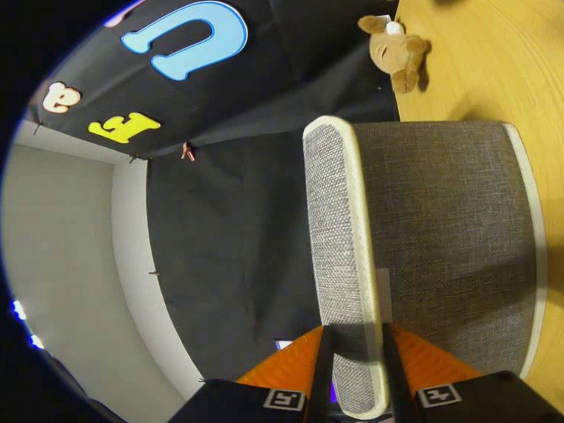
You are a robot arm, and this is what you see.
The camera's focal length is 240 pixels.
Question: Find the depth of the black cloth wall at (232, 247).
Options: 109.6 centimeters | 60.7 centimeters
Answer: 109.6 centimeters

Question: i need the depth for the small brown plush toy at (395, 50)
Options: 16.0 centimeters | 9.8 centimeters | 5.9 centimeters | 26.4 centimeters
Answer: 26.4 centimeters

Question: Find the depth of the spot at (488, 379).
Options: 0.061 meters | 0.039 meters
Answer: 0.039 meters

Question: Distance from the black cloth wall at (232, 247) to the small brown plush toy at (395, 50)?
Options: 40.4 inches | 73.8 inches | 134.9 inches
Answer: 40.4 inches

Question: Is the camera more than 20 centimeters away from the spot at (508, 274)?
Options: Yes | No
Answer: No

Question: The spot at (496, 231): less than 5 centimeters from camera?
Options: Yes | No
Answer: No

